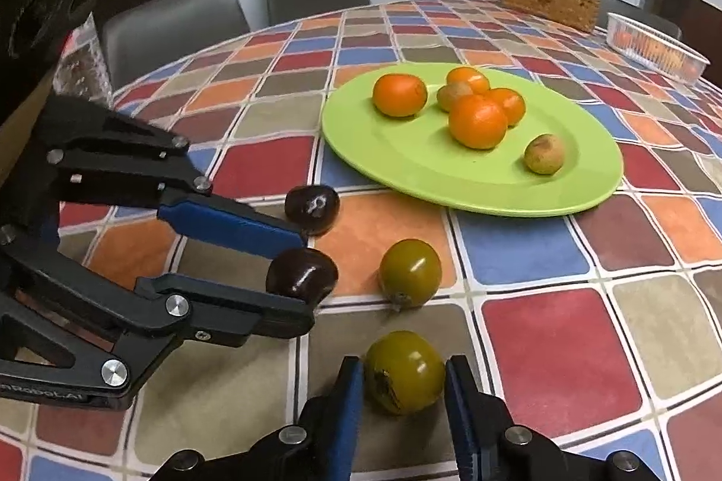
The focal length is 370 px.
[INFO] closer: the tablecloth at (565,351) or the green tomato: The green tomato
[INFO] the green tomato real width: 2.9 cm
